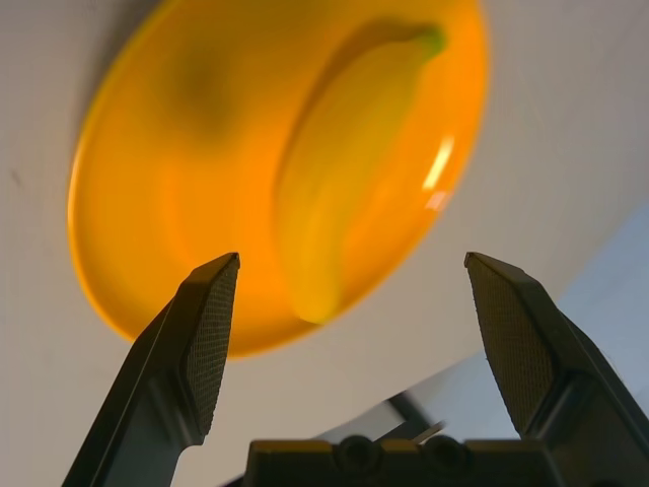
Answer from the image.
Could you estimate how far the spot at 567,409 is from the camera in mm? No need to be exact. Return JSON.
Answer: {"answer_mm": 78}
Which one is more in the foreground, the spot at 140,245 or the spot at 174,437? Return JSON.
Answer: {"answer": "spot at 174,437"}
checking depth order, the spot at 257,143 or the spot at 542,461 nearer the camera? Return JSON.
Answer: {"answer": "spot at 542,461"}
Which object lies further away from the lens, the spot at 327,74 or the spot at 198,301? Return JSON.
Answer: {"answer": "spot at 327,74"}
